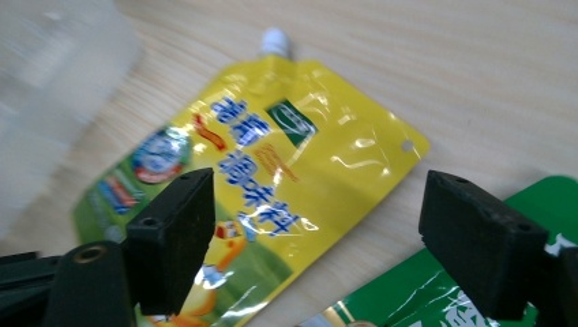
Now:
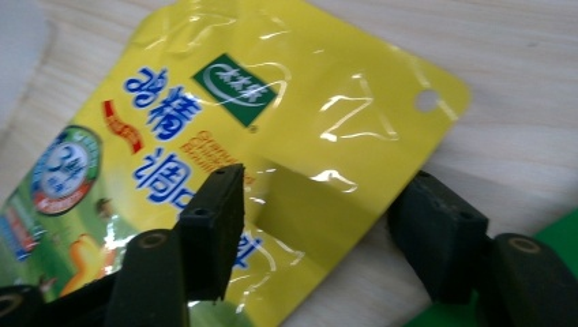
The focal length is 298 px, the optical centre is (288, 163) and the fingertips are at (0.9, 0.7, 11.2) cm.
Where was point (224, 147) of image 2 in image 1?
[279, 156]
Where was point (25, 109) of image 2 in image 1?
[112, 107]
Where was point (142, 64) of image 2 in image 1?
[226, 95]
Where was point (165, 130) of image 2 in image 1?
[242, 139]
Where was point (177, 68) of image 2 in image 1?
[254, 102]
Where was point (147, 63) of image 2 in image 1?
[230, 95]
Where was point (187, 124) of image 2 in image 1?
[258, 138]
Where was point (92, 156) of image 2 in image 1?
[183, 148]
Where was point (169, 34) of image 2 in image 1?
[248, 80]
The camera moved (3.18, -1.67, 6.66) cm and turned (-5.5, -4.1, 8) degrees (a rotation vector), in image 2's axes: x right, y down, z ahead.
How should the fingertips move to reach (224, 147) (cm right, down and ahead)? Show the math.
In image 1: (279, 156)
Lens distortion: small
With the camera's turn undone = (279, 156) rotated by (5.5, 4.1, -8) degrees = (297, 127)
Shift in x = 297 - 224 = 73 px
Pixels from centre = 297 - 288 = 9 px
Depth = (focal length * move right - pixels from centre * move ahead) / shift = (298 * 3.18 - 9 * 6.66) / 73 = (947.64 - 59.94) / 73 = 887.7 / 73 = 12.2 cm
Right of the camera = (x - centre x) * depth / focal length = (224 - 288) * 12.2 / 298 = -2.6 cm
Down from the camera = (y - centre y) * depth / focal length = (147 - 163) * 12.2 / 298 = -0.7 cm
From the fingertips = (right, down, depth) - fingertips = (-2.6, -0.7, 12.2) - (0.9, 0.7, 11.2) = (-3.5, -1.4, 1.0) cm
If I closed now, would that point be between the fingertips? maybe
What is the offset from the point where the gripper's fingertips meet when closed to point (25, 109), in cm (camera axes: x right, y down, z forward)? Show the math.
In image 1: (112, 107)
Lens distortion: small
With the camera's turn undone = (112, 107) rotated by (5.5, 4.1, -8) degrees = (129, 103)
Shift in x = 129 - 25 = 104 px
Pixels from centre = 129 - 288 = -159 px
Depth = (focal length * move right - pixels from centre * move ahead) / shift = (298 * 3.18 - (-159) * 6.66) / 104 = (947.64 - (-1058.94)) / 104 = 2006.58 / 104 = 19.3 cm
Right of the camera ~ -17.3 cm
Down from the camera ~ -3.5 cm
From the fingertips = (right, down, depth) - fingertips = (-17.3, -3.5, 19.3) - (0.9, 0.7, 11.2) = (-18.2, -4.2, 8.1) cm
If I closed now, would that point be between the fingertips? no
